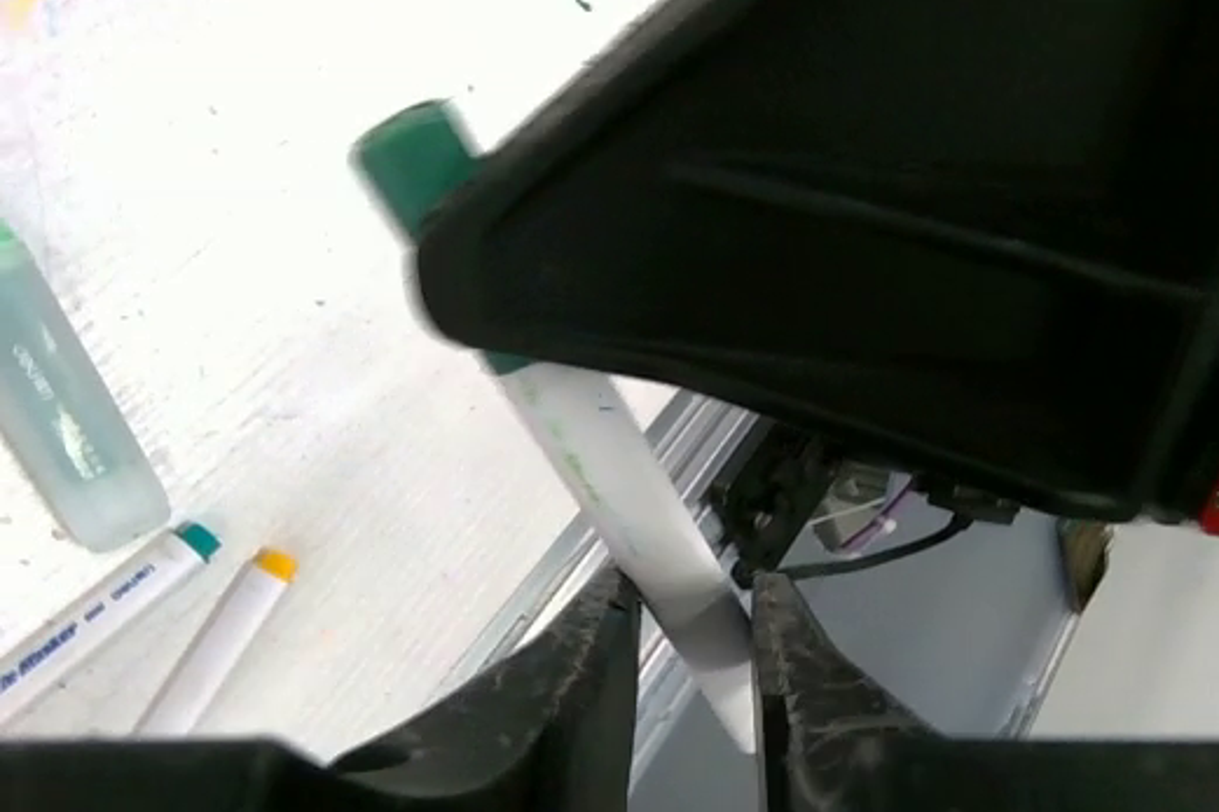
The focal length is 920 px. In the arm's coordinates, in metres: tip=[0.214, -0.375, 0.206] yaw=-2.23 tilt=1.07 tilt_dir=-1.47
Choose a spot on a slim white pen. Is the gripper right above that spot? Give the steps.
Slim white pen: at (246, 607)
Spot straight below the gripper: (189, 454)
Offset right in the picture ≈ 0.008 m
Offset up in the picture ≈ -0.047 m
Picture right, in the arm's axes = (cos(yaw), sin(yaw)) = (cos(-2.23), sin(-2.23)) = (-0.612, -0.790)
Picture up, in the arm's axes = (-sin(yaw), cos(yaw)) = (0.790, -0.612)
Move = offset right · picture right + offset up · picture up = 0.008 · (-0.612, -0.790) + (-0.047) · (0.790, -0.612) = (-0.042, 0.022) m
Target = tip + move = (0.214, -0.375) + (-0.042, 0.022) = (0.172, -0.353) m
Distance to move = √((-0.042)² + 0.022²) = 0.047 m
Lined up (within 0.02 m)? 0.047 ≥ 0.02, so no
